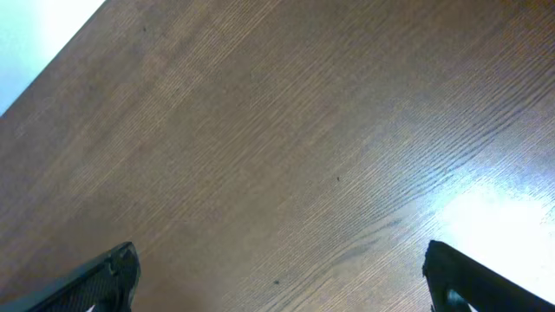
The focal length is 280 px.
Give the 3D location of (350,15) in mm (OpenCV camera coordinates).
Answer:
(83, -154, 308)

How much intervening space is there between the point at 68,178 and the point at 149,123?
127 millimetres

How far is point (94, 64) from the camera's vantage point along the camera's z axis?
334mm

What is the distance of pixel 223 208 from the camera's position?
1.094ft

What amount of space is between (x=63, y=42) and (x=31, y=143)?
132mm

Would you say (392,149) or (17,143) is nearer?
(392,149)

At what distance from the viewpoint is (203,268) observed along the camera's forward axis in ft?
1.12

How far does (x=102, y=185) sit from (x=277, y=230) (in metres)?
0.22

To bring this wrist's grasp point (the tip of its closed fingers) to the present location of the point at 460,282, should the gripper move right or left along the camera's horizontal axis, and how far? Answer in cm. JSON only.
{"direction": "right", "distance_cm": 5.0}

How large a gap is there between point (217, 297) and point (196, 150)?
18.1 cm

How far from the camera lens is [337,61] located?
0.31 metres

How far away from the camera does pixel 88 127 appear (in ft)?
1.11

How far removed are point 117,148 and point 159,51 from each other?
0.13m

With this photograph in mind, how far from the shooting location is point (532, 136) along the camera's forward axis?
0.30 m

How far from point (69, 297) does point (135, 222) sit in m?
0.31

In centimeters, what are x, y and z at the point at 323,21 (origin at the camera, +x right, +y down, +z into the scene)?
(5.4, -14.8, 31.1)

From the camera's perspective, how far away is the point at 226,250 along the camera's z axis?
0.34m

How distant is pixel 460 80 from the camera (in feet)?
0.99

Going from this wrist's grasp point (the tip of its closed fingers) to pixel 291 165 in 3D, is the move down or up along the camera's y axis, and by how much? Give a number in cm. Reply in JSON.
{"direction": "up", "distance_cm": 2.2}

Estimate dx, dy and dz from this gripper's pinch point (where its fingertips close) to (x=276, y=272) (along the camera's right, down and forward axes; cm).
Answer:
(0.2, 10.5, 23.9)

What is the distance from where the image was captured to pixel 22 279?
0.36m

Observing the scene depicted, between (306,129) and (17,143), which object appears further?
(17,143)

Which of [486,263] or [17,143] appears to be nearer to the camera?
[486,263]

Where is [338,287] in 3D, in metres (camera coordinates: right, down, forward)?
(0.075, 0.156, 0.329)

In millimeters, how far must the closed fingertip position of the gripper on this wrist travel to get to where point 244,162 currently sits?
237
